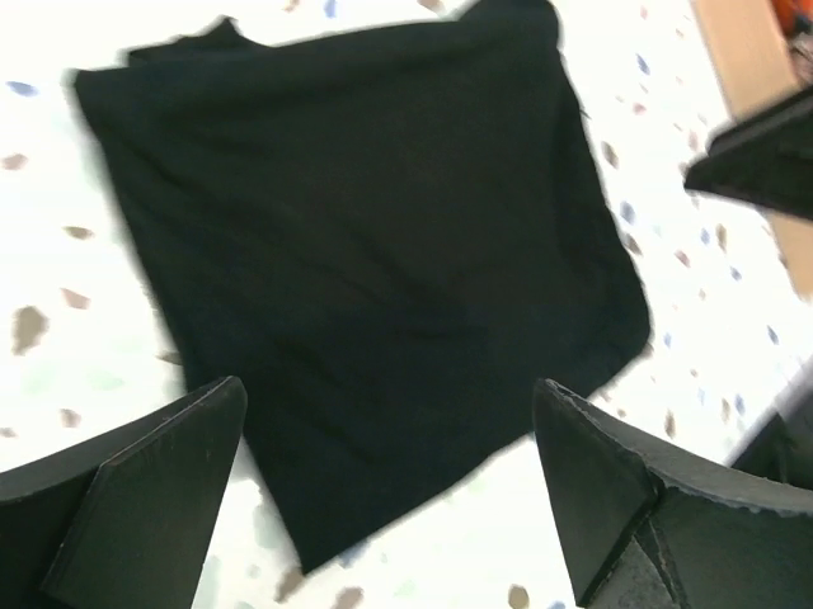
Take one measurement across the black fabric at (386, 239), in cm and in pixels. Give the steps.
Real size ~ 23.0 cm
Opposite edges: (310, 40), (473, 467)
Apparent size = sqrt((473 - 310)**2 + (467 - 40)**2) = 457 px
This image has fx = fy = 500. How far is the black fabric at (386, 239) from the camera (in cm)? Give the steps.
Depth = focal length * real size / apparent size = 500 * 23.0 / 457 = 25.2 cm
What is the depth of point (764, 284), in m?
0.46
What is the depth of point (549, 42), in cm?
30.5
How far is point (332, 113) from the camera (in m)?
0.25
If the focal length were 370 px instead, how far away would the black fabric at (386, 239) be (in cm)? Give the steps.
Depth = focal length * real size / apparent size = 370 * 23.0 / 457 = 18.6 cm
